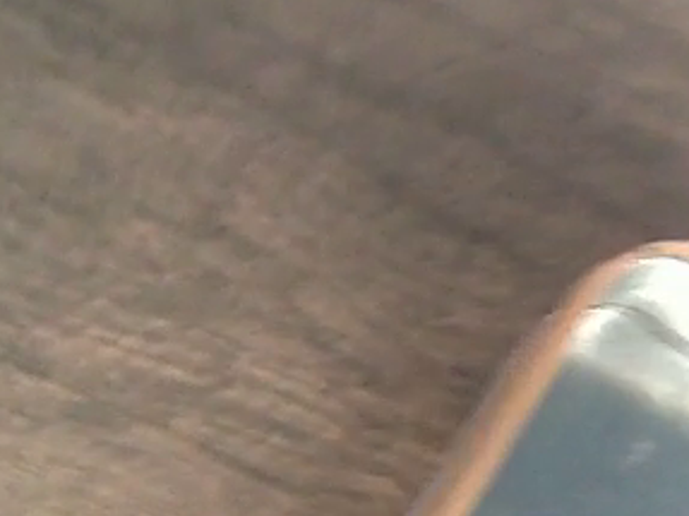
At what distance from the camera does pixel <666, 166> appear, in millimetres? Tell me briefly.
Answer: The distance between the lens and pixel <666, 166> is 221 millimetres.
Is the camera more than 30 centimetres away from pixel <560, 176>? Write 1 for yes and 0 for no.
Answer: 0
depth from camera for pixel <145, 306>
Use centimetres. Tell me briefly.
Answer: Pixel <145, 306> has a depth from the camera of 21.1 centimetres.
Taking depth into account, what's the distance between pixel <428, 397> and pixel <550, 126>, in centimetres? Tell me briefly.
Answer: The distance from pixel <428, 397> to pixel <550, 126> is 7.1 centimetres.
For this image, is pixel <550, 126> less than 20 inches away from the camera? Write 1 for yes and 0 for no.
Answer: 1
